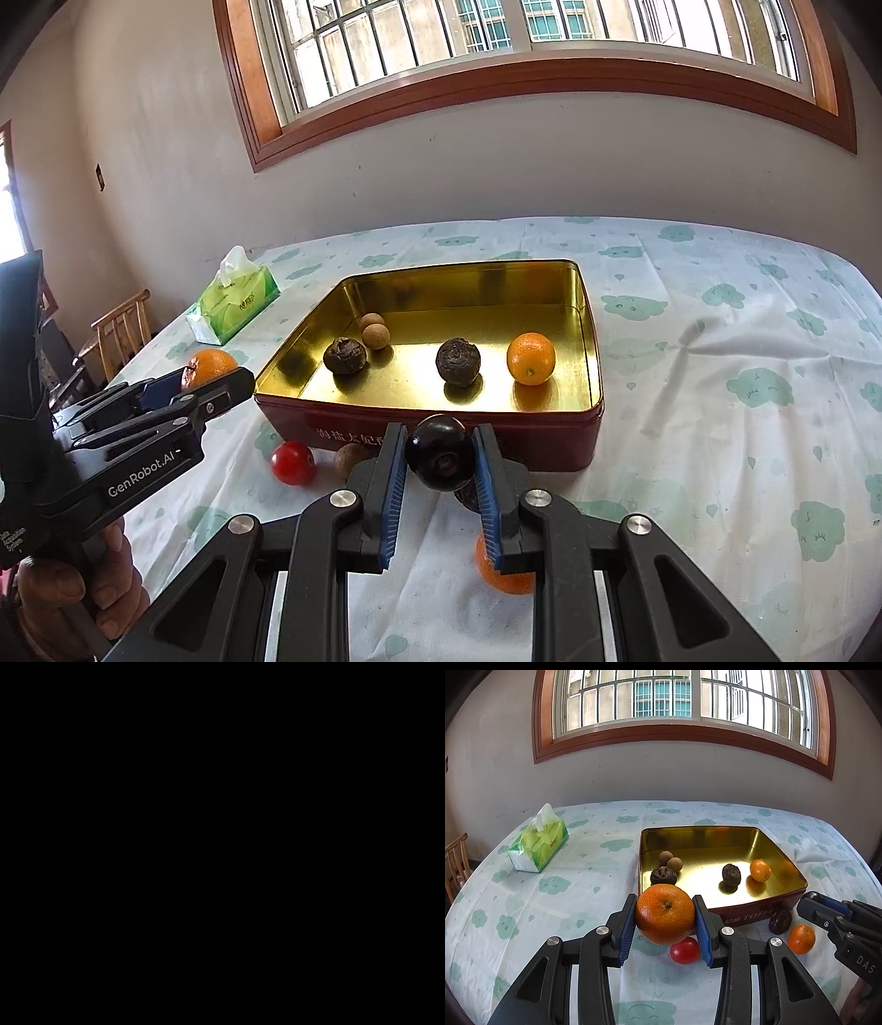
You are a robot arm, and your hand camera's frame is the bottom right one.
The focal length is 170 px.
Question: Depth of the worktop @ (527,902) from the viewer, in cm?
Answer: 20.5cm

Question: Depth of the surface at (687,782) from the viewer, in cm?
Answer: 62.3cm

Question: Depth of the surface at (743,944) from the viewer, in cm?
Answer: 6.7cm

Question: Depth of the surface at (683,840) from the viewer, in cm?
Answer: 31.4cm

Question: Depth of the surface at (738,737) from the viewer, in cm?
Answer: 48.7cm

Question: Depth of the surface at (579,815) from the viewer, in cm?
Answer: 47.6cm

